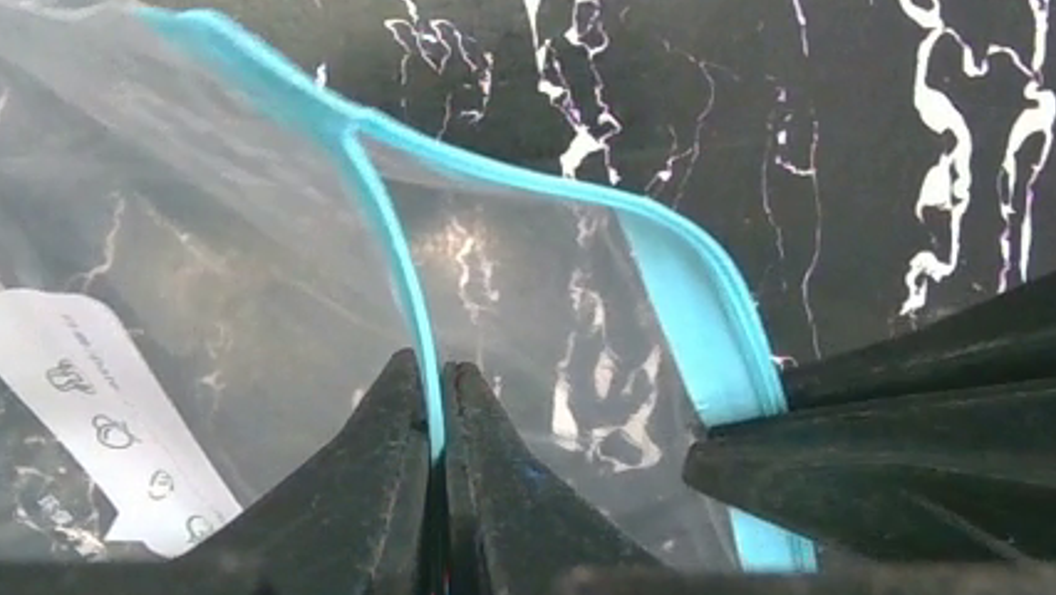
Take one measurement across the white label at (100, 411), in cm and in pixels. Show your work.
Physical size ≈ 3.0 cm
Endpoints: (60, 440), (153, 374)
Size in pixels = √((153 − 60)² + (440 − 374)²) = 114 px
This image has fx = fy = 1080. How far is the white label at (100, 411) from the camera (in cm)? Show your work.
Depth = focal length × physical size / size in pixels = 1080 × 3.0 / 114 = 28.4 cm
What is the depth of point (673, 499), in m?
0.36
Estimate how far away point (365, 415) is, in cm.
11.7
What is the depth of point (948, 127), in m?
0.37
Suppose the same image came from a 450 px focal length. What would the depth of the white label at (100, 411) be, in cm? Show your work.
Depth = focal length × physical size / size in pixels = 450 × 3.0 / 114 = 11.8 cm
